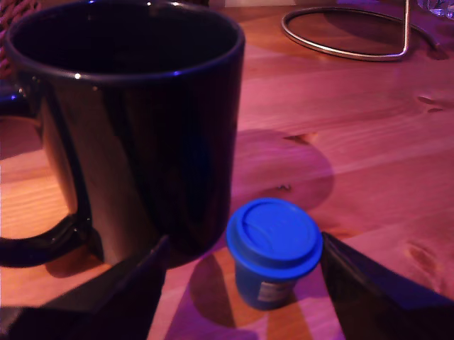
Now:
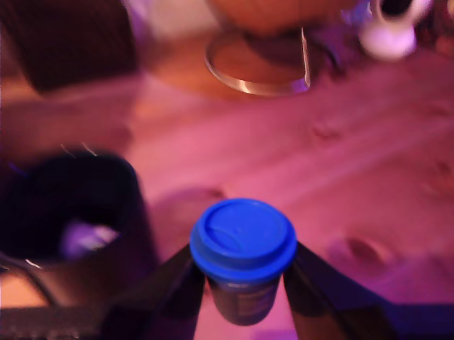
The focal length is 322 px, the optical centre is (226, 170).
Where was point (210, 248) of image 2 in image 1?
moved
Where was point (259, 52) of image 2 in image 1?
[339, 25]
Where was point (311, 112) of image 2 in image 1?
[409, 81]
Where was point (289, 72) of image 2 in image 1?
[376, 44]
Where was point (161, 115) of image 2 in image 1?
hidden
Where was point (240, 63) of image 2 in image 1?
[319, 31]
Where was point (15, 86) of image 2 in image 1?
hidden
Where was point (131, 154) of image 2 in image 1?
hidden
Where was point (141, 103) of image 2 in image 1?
hidden
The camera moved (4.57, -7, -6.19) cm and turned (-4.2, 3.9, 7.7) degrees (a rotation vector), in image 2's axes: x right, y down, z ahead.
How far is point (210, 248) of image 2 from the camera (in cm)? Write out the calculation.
Same point in image 1: it moved, so can't triangulate
Depth by eye ≈ 9.6 cm
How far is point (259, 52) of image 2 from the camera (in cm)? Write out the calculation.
Same point in image 1: (339, 25)
Lens distortion: small
Corrected for the turn = (339, 25) rotated by (4.2, -3.9, -7.7) degrees = (297, -14)
Parallax in y = -14 − 52 = -66 px
Pixels from centre = -14 − 170 = -184 px
Depth = (focal length × move down − pixels from centre × move ahead) / parallax = (322 × (-7) − (-184) × (-6.19)) / (-66) = (-2254 − 1138.96) / (-66) = -3392.96 / (-66) = 51.4 cm
